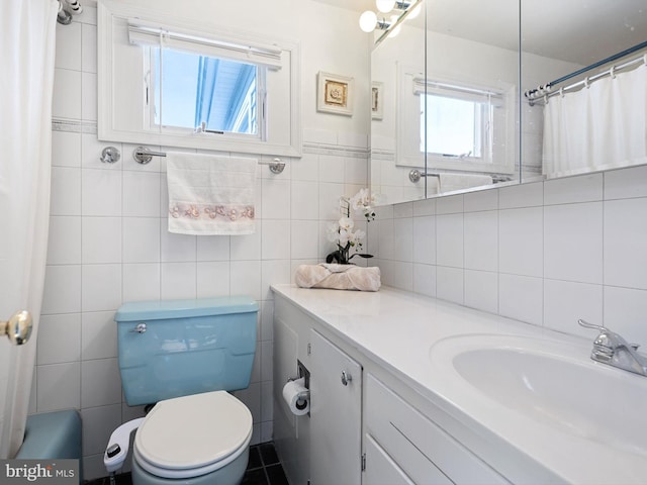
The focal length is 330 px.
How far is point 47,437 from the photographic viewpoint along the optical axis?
1.17 meters

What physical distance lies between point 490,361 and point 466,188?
58cm

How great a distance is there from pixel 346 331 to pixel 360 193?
2.99 feet

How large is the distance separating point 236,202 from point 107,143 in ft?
1.90

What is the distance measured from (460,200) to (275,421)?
52.5 inches

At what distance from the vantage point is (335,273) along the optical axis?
154 centimetres

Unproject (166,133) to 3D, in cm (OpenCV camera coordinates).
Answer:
(-71, -49, 150)

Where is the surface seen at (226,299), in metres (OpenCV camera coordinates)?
(-0.44, 0.26, 1.51)

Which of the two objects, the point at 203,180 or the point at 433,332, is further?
the point at 203,180

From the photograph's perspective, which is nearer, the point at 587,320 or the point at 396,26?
the point at 587,320

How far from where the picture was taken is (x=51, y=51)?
1.21 m

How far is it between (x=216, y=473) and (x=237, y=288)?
0.81m

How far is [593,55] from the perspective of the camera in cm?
77

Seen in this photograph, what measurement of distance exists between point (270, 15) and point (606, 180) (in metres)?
1.61

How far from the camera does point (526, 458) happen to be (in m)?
0.39

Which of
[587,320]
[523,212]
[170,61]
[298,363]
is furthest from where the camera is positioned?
[170,61]

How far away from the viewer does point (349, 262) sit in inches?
70.7

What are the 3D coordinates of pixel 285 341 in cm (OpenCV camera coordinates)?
(-17, 43, 146)

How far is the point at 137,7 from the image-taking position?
57.0 inches

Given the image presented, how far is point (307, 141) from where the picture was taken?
5.73ft

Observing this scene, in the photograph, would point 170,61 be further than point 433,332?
Yes

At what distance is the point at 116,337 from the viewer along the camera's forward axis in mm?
1446

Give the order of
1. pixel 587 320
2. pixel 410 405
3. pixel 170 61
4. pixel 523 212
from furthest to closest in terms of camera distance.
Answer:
1. pixel 170 61
2. pixel 523 212
3. pixel 587 320
4. pixel 410 405
